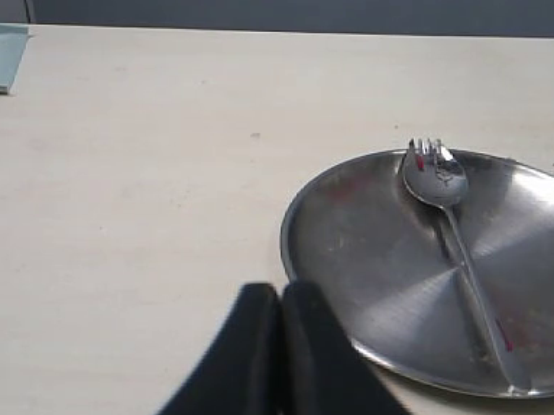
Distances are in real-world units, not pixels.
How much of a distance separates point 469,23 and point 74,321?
81.9 cm

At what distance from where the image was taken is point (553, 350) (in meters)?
0.359

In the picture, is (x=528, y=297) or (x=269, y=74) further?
(x=269, y=74)

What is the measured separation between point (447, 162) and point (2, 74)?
0.370m

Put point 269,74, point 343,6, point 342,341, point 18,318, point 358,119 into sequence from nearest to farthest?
1. point 342,341
2. point 18,318
3. point 358,119
4. point 269,74
5. point 343,6

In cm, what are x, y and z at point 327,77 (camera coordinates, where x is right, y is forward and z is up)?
(4.4, 60.5, 11.2)

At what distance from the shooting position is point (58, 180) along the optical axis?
47.3cm

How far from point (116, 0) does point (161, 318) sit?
0.764 meters

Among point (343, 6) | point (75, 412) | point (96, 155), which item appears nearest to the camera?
point (75, 412)

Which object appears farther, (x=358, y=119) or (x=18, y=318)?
(x=358, y=119)

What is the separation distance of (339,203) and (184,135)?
0.463 ft

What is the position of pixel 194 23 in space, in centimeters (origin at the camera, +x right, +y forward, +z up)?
(-12.3, 103.9, 27.3)

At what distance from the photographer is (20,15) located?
1.047 metres

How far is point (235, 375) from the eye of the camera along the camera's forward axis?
0.287 ft

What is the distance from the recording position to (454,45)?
0.668 metres

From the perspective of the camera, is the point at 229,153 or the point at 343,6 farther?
the point at 343,6

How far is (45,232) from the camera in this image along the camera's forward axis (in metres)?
0.429

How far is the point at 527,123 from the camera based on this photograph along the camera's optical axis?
21.59 inches

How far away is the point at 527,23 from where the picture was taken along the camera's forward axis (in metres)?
1.017

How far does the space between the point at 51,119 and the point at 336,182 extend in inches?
9.08

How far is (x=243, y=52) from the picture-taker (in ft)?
2.105

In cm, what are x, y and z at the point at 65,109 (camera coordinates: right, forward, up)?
(-16.5, 55.0, 7.7)

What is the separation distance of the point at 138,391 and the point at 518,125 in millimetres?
356
